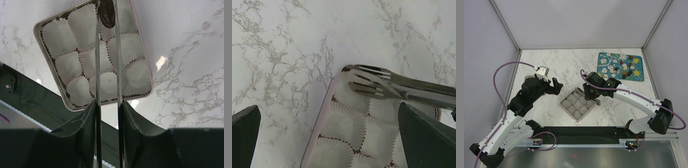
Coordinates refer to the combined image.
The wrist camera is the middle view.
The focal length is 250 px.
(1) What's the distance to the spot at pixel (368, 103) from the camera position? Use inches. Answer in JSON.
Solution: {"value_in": 16.0}
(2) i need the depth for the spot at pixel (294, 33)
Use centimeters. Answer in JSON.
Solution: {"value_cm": 44.1}
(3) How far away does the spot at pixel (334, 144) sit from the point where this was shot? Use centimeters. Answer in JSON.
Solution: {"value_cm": 37.5}
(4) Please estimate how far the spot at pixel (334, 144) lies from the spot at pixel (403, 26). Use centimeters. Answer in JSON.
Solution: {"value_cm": 28.5}
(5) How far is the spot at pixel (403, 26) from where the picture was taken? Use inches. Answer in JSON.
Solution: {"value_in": 20.3}
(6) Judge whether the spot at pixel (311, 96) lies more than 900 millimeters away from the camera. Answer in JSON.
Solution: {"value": false}
